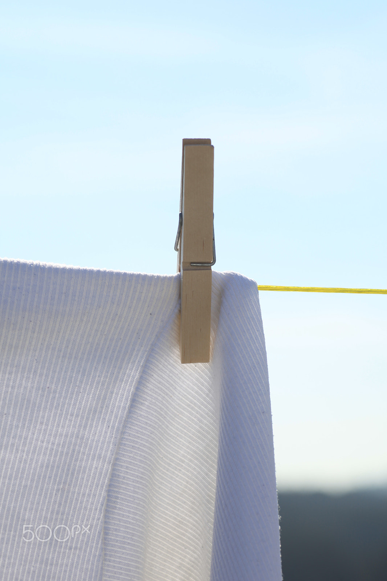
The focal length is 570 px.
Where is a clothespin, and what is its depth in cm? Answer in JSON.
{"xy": [196, 249], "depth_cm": 18.4}
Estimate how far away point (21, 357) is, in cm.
19.2
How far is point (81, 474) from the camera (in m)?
0.19
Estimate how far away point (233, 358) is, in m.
0.19
